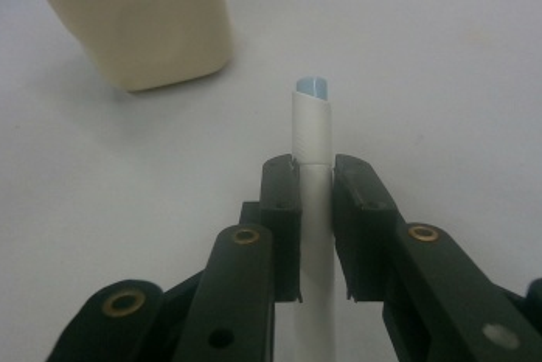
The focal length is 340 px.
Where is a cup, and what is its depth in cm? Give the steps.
Pixel: (148, 39)
Edge pixels: (83, 45), (232, 45)
Size in the image = 232 − 83 = 149 px
True size ≈ 7.6 cm
Depth = focal length × true size / size in the image = 340 × 7.6 / 149 = 17.3 cm
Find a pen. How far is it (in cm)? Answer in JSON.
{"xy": [312, 156], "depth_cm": 10.0}
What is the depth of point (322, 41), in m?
0.222
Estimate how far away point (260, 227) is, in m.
0.075
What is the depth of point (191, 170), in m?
0.175
